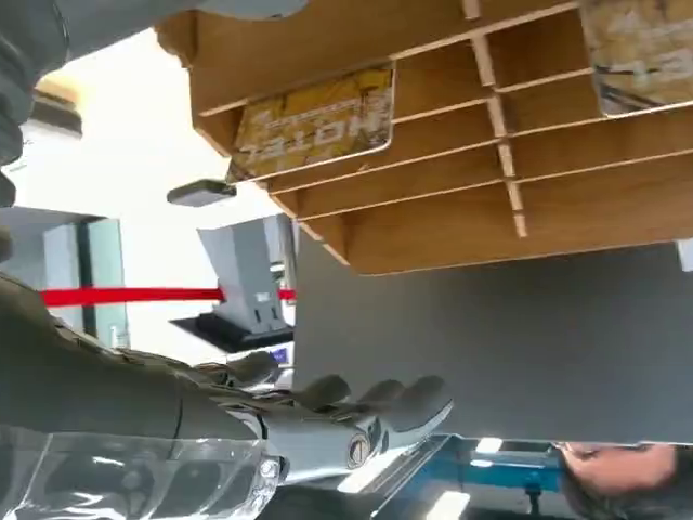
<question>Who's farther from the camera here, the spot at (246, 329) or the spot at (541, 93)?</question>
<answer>spot at (246, 329)</answer>
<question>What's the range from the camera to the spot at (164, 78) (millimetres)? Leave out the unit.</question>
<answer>295</answer>
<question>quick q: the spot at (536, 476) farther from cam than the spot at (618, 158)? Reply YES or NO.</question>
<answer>YES</answer>
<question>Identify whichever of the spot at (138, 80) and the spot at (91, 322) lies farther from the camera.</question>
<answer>spot at (91, 322)</answer>
